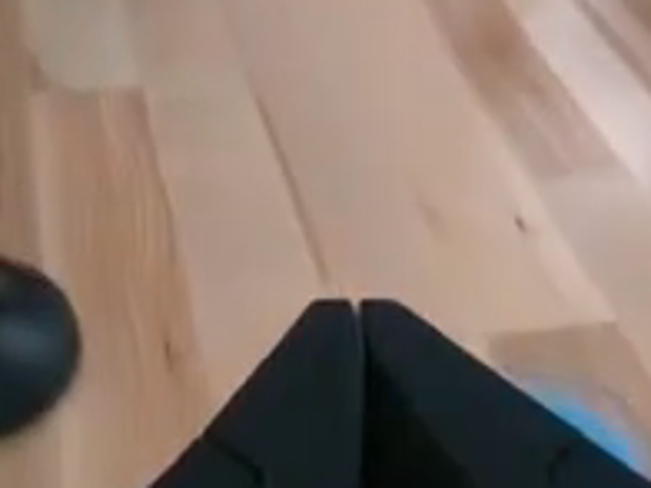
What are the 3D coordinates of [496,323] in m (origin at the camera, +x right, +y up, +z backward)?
(0.055, -0.025, -0.356)

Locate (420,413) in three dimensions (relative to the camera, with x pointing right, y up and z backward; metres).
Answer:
(0.007, -0.012, -0.081)

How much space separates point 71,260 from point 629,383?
0.599 feet

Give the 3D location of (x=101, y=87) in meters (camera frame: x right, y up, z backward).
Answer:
(-0.091, 0.063, -0.429)

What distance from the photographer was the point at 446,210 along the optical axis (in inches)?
15.58

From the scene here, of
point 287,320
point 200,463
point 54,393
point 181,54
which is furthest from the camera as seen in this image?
point 181,54

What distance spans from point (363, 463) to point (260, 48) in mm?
390

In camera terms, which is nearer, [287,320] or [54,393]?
[54,393]

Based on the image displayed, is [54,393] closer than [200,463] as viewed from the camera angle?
No

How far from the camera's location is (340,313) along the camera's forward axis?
0.343ft

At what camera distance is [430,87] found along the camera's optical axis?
1.494ft

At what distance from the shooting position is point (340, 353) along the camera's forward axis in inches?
3.61

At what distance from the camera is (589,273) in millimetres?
380

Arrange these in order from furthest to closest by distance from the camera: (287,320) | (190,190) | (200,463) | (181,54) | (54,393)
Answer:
(181,54) → (190,190) → (287,320) → (54,393) → (200,463)

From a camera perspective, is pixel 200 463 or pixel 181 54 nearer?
pixel 200 463

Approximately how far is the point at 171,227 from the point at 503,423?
302mm

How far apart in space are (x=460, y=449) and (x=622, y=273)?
322 millimetres

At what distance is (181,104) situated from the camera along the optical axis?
42.7 cm

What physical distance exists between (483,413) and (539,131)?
37.3 cm

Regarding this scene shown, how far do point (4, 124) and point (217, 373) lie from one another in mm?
146

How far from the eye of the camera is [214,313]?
13.58 inches

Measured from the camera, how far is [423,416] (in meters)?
0.080

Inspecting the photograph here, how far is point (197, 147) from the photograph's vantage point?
408mm
